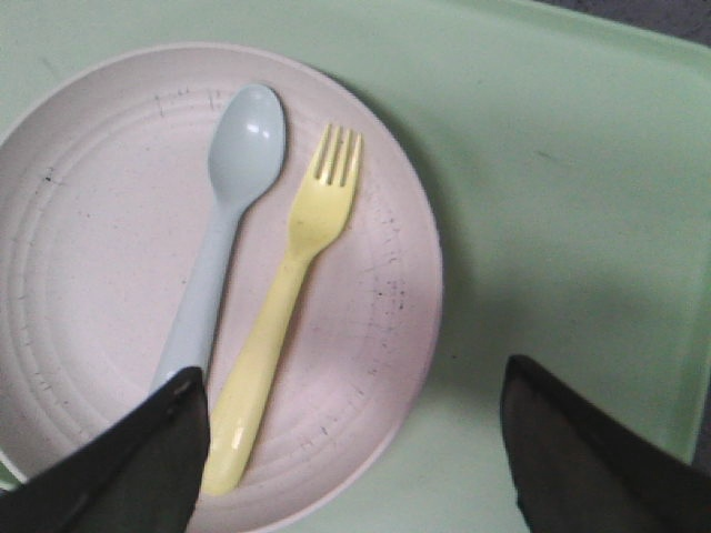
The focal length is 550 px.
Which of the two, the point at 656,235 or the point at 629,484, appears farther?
the point at 656,235

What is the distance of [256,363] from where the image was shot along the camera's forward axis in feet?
0.734

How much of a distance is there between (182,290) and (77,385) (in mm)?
58

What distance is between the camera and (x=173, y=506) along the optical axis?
0.092 meters

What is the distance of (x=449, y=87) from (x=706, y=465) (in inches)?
7.69

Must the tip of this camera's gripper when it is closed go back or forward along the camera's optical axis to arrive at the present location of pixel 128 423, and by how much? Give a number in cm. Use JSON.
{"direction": "back", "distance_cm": 2.8}

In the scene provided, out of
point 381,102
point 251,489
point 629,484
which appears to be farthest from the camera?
point 381,102

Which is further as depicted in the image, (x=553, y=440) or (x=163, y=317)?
(x=163, y=317)

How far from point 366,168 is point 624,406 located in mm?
149

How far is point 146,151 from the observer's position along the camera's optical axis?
24.4cm

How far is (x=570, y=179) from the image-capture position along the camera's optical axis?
9.56 inches

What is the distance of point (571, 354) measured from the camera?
23.5 centimetres

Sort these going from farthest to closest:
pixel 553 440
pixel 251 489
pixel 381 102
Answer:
pixel 381 102, pixel 251 489, pixel 553 440

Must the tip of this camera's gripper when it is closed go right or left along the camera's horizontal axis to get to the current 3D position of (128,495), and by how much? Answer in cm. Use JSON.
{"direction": "left", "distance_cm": 3.4}

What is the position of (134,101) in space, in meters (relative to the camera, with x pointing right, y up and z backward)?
(-0.093, 0.065, -0.236)

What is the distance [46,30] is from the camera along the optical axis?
25.6 cm

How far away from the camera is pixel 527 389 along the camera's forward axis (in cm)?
9.9

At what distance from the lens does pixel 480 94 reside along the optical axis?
246 mm

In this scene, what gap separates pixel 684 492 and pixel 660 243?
0.199 m

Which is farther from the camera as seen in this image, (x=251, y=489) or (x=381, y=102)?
(x=381, y=102)

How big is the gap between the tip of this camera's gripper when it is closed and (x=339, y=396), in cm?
11.5

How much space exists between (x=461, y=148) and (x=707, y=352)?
0.132 meters

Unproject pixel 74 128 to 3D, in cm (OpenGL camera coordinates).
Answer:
(-11.6, 5.3, -23.1)

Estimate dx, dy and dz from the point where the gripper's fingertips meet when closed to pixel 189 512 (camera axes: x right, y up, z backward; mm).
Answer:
(-32, -15, 17)

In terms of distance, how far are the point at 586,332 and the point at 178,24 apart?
0.228 meters

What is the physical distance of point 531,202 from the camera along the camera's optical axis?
24.2cm

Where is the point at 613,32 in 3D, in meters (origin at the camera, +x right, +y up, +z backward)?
(0.116, 0.098, -0.245)
